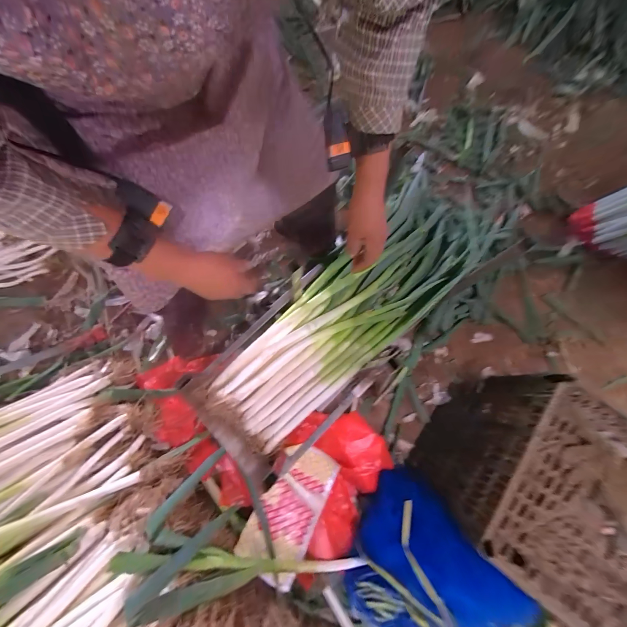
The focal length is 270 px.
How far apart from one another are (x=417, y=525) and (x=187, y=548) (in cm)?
54.5

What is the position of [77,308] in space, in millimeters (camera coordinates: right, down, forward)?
(-827, -18, 938)

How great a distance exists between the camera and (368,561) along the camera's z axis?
2.227ft

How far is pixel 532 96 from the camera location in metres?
1.20

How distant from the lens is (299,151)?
1.693 feet

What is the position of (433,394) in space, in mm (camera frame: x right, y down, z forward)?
(414, 280, 923)

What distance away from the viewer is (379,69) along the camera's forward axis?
0.32m

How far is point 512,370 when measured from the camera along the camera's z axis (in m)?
0.93

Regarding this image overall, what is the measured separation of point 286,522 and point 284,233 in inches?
36.04

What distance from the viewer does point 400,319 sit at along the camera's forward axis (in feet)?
2.31

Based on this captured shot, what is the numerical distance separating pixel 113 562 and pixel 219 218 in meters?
0.69

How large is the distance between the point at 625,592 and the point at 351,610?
1.976ft

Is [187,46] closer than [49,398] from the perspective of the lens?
Yes

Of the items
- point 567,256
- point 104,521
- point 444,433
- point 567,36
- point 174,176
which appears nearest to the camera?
point 174,176

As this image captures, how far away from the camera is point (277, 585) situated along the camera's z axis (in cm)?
64.5

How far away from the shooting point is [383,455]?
2.630ft

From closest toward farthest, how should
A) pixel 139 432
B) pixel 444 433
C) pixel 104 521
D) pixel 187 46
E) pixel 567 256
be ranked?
pixel 187 46
pixel 104 521
pixel 139 432
pixel 444 433
pixel 567 256

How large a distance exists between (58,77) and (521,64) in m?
1.85

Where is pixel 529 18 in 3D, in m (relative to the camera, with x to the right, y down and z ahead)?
(1.014, -1.385, 1.256)

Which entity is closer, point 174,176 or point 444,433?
point 174,176

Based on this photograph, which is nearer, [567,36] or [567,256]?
[567,256]

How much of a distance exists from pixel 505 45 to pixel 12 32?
1901mm

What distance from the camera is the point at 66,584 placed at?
0.52 metres
